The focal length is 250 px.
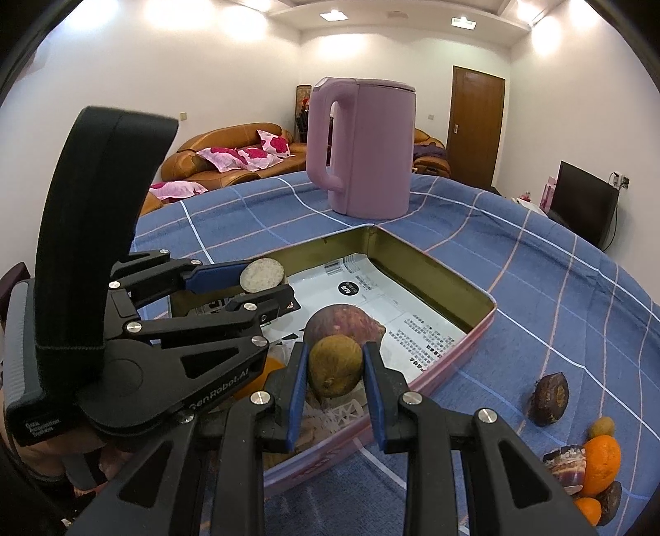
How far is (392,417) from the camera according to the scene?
7.1cm

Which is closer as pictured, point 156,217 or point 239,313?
point 239,313

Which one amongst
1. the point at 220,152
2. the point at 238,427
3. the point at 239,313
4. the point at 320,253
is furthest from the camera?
the point at 220,152

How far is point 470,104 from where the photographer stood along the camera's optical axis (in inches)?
108.94

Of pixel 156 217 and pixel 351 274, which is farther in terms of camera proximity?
pixel 156 217

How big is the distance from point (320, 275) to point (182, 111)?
9.369ft

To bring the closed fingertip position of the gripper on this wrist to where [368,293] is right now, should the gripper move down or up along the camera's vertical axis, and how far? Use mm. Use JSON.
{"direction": "up", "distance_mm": 28}

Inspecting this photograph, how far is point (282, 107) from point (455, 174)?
118.61 inches

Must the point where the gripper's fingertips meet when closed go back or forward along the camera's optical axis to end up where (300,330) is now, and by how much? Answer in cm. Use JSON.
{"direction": "forward", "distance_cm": 6.4}

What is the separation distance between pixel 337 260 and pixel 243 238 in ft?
0.45

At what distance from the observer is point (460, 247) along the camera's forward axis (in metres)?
0.31

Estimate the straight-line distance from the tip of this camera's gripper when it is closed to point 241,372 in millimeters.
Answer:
52

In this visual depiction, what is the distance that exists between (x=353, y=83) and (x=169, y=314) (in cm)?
33.2

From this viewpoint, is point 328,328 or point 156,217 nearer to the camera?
point 328,328

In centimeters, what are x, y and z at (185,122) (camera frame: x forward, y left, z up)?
(193.6, 155.5, 170.9)

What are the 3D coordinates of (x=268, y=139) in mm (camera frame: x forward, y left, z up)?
(2597, 769, 1723)

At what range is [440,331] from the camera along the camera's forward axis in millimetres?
191

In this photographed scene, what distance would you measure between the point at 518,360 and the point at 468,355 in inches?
2.46

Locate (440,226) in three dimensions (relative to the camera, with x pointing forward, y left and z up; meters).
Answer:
(0.354, -0.163, 0.087)

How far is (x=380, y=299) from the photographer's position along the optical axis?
8.81 inches

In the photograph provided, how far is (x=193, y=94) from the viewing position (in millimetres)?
1839

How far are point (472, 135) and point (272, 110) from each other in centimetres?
315.0

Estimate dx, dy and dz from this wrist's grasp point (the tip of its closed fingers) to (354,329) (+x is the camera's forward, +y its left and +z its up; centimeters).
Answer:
(0.9, -1.1, 1.1)

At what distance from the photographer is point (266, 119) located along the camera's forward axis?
304.5 cm

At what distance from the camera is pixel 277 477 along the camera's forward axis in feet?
0.26

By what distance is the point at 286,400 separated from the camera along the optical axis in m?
0.08

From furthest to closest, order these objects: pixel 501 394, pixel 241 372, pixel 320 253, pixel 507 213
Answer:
pixel 507 213 > pixel 320 253 > pixel 501 394 > pixel 241 372
